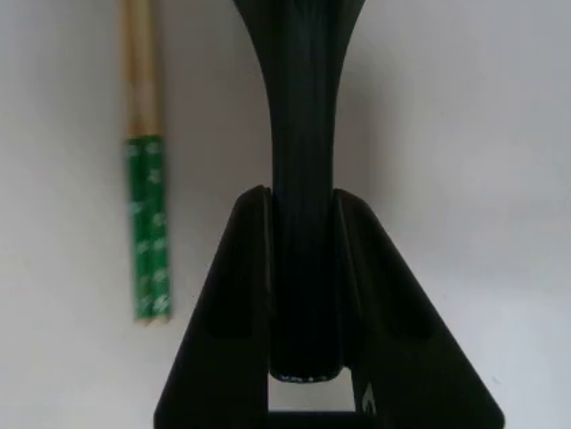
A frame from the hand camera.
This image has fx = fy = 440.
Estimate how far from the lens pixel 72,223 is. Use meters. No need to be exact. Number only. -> 0.18
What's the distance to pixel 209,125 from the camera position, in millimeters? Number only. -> 178
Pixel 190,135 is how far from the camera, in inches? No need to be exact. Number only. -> 7
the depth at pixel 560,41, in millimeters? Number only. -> 179
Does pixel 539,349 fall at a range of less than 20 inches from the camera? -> Yes.
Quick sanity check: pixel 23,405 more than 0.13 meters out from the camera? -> Yes.
